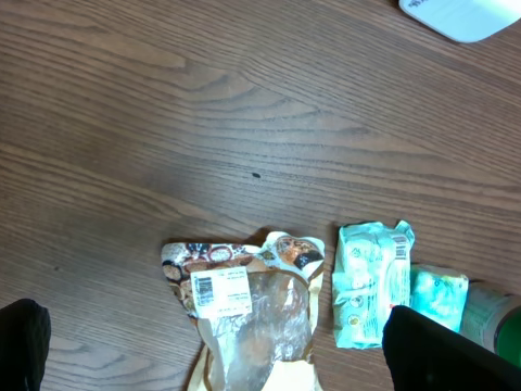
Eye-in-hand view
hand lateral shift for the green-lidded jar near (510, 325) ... Right: 26 centimeters
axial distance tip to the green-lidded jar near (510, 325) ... 15 centimeters
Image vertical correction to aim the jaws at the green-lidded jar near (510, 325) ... Down
